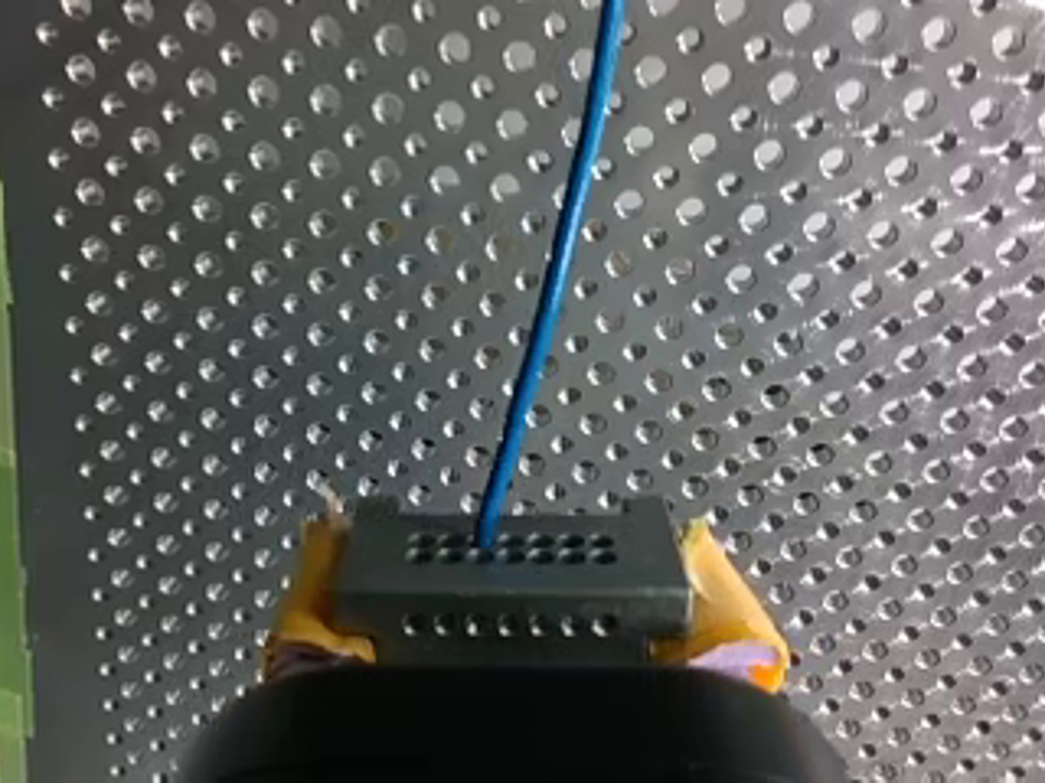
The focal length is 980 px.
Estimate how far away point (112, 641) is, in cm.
42.1
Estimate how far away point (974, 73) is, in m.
0.290
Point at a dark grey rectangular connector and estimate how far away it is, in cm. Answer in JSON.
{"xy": [563, 595], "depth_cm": 11.3}
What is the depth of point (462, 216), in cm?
32.4
